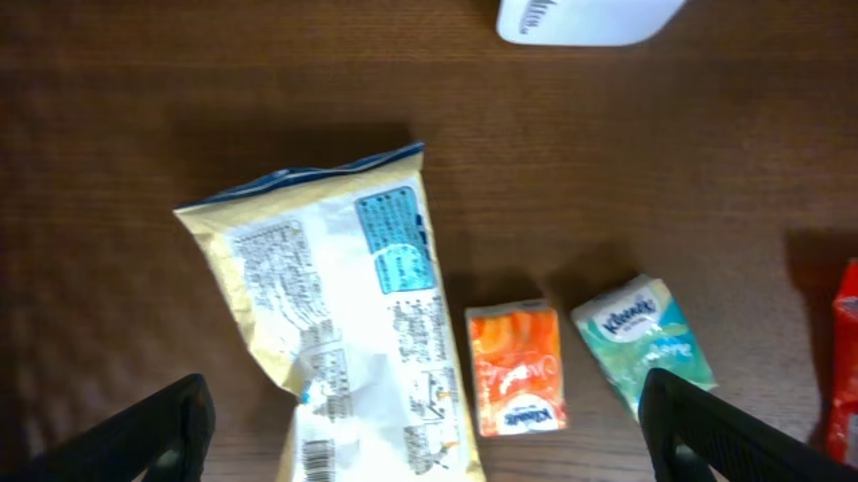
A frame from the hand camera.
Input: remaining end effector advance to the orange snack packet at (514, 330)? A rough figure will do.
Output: Only counting the approach direction, the orange snack packet at (514, 330) is forward of the fingertip plane by 5 in.
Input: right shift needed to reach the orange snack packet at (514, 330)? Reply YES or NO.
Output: YES.
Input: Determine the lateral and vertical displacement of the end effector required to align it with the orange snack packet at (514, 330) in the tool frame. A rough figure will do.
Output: The in-plane displacement from the gripper axis to the orange snack packet at (514, 330) amounts to 2 in to the right and 3 in down.
